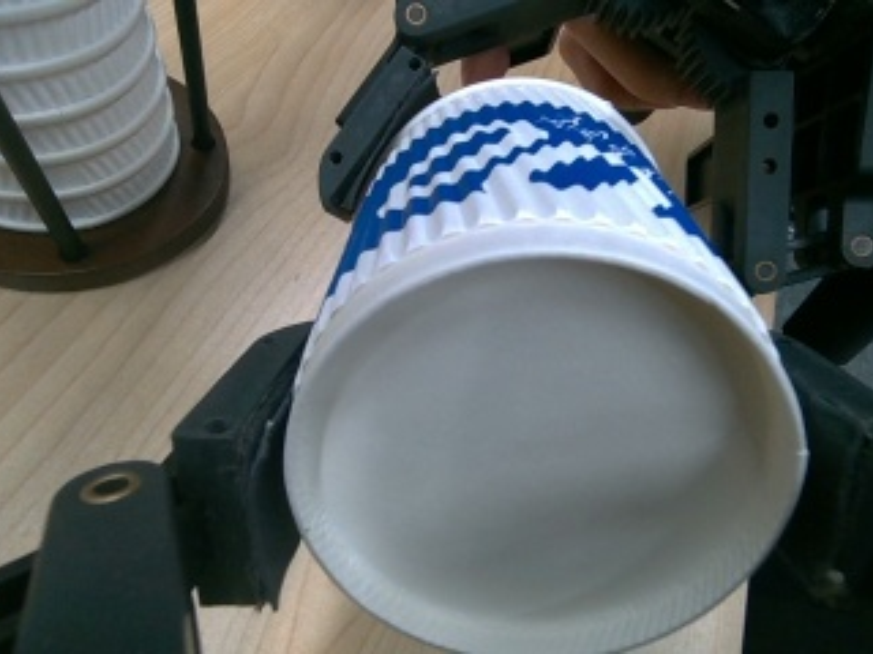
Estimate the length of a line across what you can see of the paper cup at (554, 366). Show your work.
Physical size ≈ 5.8 cm
Opposite edges: (305, 536), (716, 257)
Size in pixels = √((716 − 305)² + (536 − 257)²) = 497 px
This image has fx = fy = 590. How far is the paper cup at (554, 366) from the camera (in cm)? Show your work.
Depth = focal length × physical size / size in pixels = 590 × 5.8 / 497 = 6.9 cm
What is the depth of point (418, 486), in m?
0.072
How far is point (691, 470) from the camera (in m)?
0.072
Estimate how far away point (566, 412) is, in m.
0.069
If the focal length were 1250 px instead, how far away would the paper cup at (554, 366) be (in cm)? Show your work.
Depth = focal length × physical size / size in pixels = 1250 × 5.8 / 497 = 14.6 cm
